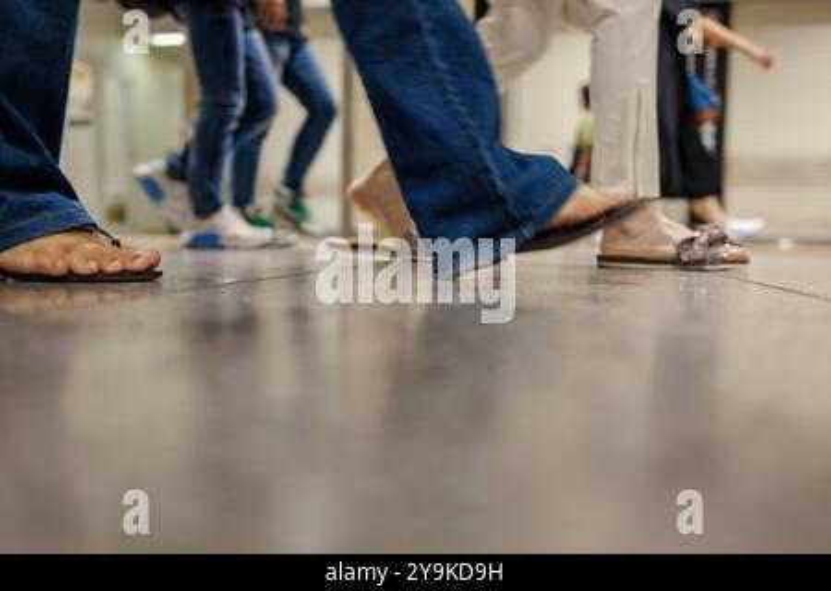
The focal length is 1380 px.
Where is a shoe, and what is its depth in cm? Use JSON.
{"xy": [682, 253], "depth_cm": 228.0}
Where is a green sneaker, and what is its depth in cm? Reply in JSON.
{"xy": [296, 211], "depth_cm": 405.6}
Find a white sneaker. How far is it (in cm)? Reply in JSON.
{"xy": [226, 231], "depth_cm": 318.1}
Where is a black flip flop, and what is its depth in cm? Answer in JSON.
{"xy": [582, 228], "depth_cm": 179.0}
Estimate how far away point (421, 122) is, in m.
1.721
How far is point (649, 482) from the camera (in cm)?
115.2
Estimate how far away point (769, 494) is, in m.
1.143
